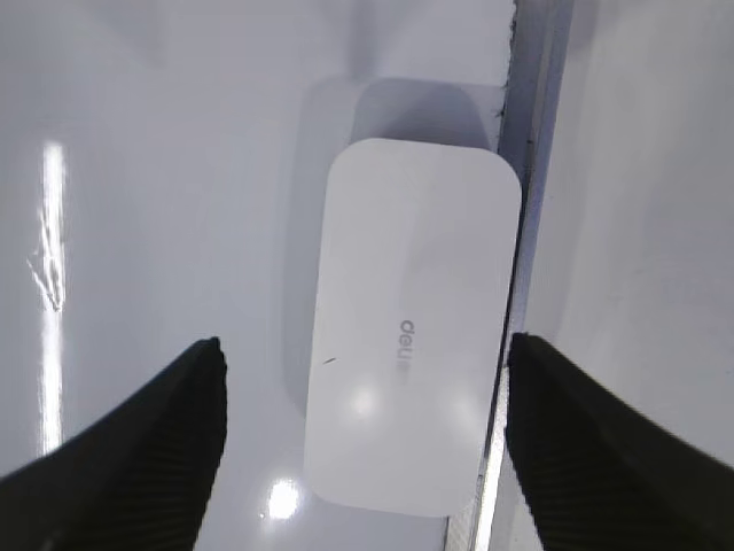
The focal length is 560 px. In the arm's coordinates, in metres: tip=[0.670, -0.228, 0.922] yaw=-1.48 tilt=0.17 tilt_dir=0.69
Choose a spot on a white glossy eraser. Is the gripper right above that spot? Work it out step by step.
White glossy eraser: pixel (419, 232)
Spot straight below the gripper: (381, 269)
Error right in the image ≈ 0.012 m
Error up in the image ≈ 0.013 m
Image right, in the arm's axes = (cos(yaw), sin(yaw)) = (cos(-1.48), sin(-1.48)) = (0.091, -0.996)
Image up, in the arm's axes = (-sin(yaw), cos(yaw)) = (0.996, 0.091)
Move = error right * image right + error up * image up = 0.012 * (0.091, -0.996) + 0.013 * (0.996, 0.091) = (0.014, -0.011) m
Goal = tip + move = (0.670, -0.228) + (0.014, -0.011) = (0.684, -0.239) m
Distance to move = sqrt(0.014^2 + (-0.011)^2) = 0.018 m
Lined up (within 0.02 m)? 0.018 < 0.02, so yes
